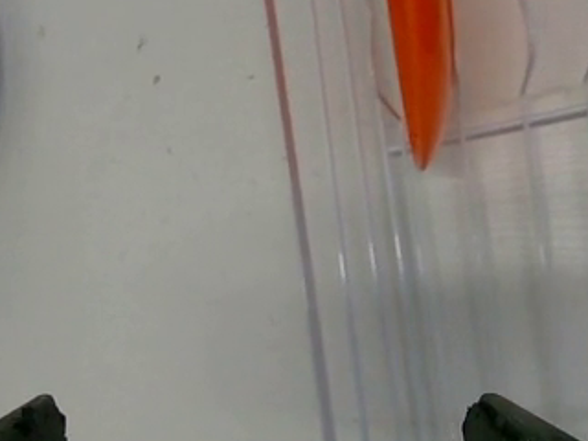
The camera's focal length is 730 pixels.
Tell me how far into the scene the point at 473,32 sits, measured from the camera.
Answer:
39.2 centimeters.
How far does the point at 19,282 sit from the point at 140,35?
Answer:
19.9 centimeters.
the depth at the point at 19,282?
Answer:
52.6 centimeters.
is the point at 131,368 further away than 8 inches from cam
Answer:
Yep.
